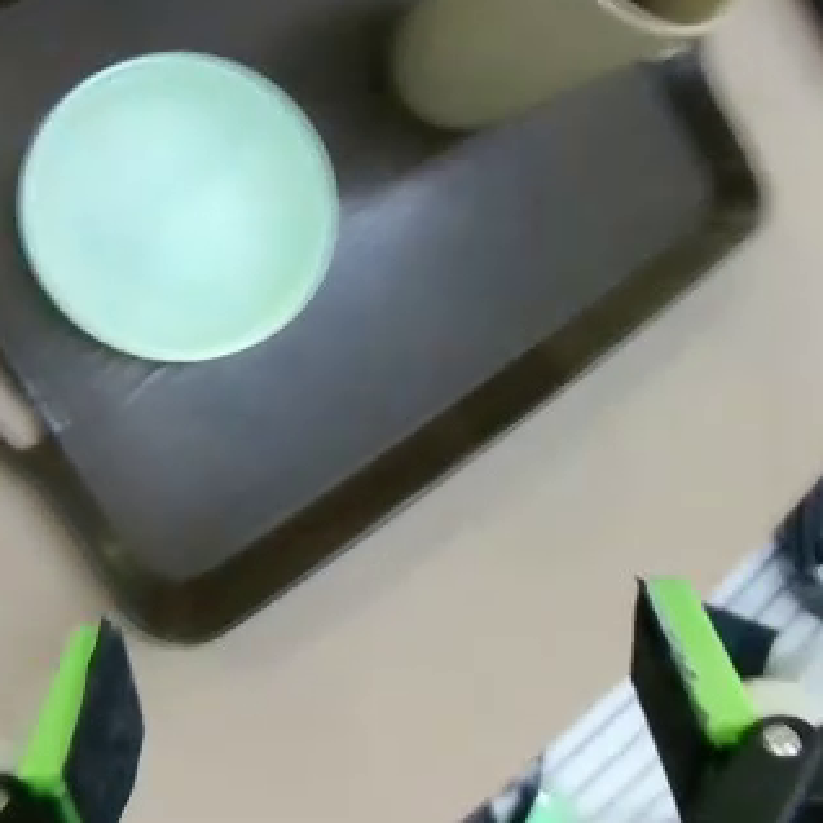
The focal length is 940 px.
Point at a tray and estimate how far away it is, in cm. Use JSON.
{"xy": [500, 252], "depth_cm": 46.0}
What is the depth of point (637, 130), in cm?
50.8
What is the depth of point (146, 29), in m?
0.395
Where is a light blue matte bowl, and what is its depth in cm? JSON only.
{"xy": [179, 187], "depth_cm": 38.0}
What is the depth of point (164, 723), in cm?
37.4
